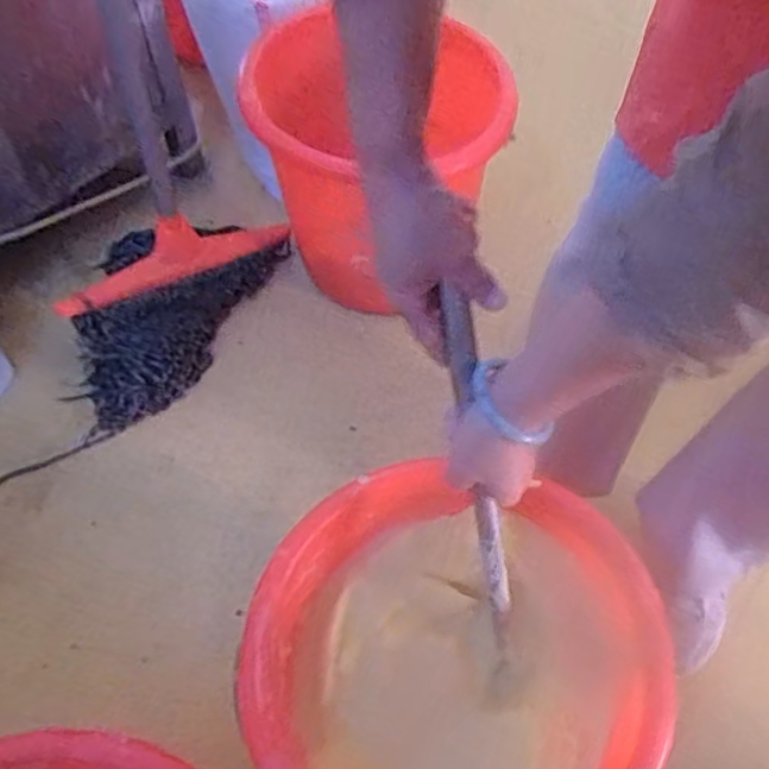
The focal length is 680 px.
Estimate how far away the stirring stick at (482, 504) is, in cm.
54.0
